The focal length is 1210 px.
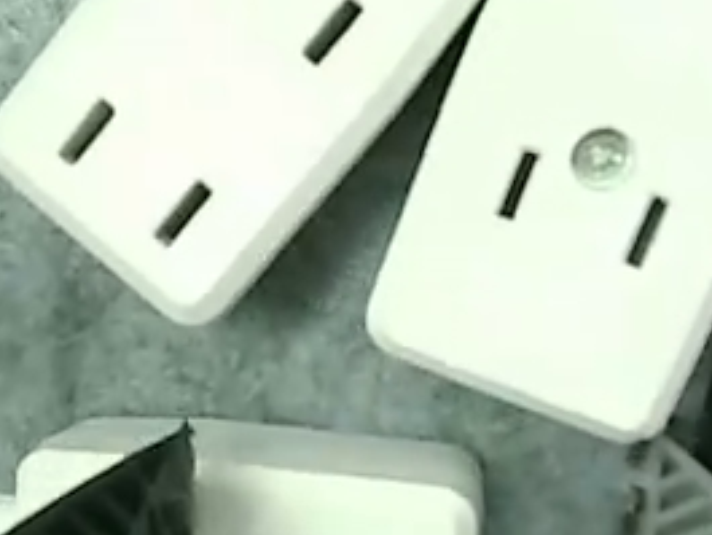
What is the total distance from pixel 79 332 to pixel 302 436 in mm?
29

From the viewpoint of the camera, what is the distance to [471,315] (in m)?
0.11

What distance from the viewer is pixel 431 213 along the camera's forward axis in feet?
0.36

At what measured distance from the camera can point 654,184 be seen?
0.357ft

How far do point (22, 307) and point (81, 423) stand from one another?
15 mm

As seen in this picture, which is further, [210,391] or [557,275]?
[210,391]

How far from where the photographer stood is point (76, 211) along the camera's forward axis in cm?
11.2

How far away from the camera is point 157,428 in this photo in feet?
0.44

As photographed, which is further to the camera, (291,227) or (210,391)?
(210,391)

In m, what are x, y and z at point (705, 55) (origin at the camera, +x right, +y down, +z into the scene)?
(0.029, -0.018, 0.107)

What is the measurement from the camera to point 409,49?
10.8cm

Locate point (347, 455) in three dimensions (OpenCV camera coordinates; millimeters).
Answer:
(-1, 20, 126)

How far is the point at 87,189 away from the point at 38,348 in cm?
3.4

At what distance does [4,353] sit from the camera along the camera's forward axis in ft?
0.46

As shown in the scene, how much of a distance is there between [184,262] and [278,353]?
27mm

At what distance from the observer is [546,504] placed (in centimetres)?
13.6

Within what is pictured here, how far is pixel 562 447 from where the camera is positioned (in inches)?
5.29

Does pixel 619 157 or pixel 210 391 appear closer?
pixel 619 157

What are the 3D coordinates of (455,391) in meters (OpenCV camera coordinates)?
(0.011, 0.014, 0.134)

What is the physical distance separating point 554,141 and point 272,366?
0.145 ft
